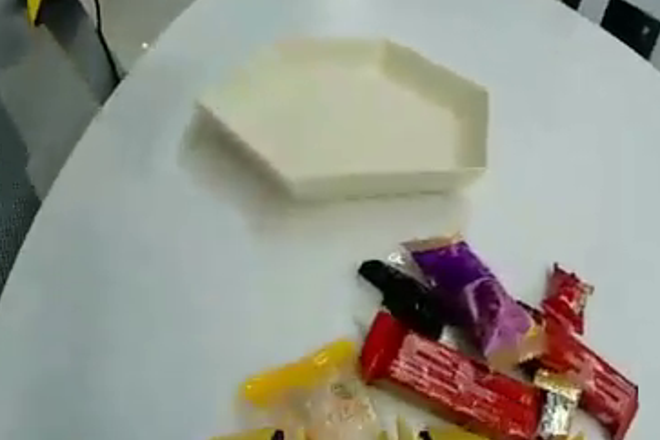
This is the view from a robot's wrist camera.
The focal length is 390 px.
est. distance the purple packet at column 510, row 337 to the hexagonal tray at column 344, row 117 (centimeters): 20.2
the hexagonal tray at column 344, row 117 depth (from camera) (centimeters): 27.8
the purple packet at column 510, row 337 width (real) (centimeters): 2.6
